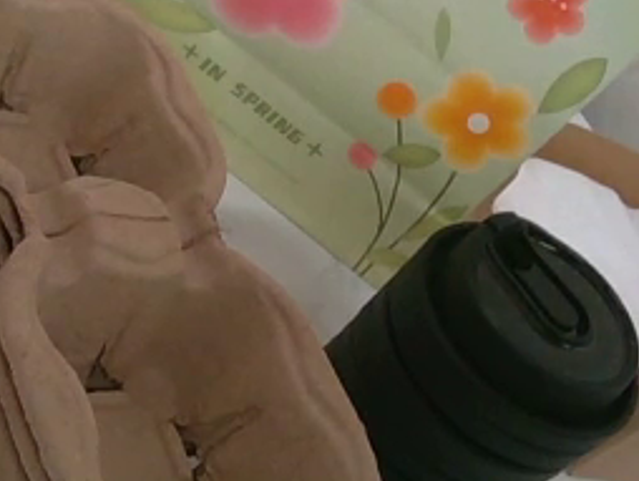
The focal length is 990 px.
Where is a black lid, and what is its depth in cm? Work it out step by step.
Location: (542, 326)
Endpoints: (455, 239), (626, 410)
Apparent span = √((626 - 455)² + (410 - 239)²) = 242 px
Physical span ≈ 7.8 cm
Depth = focal length · physical span / apparent span = 990 · 7.8 / 242 = 31.9 cm
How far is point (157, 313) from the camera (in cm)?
28.5
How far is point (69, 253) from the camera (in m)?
0.267
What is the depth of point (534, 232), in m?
0.352
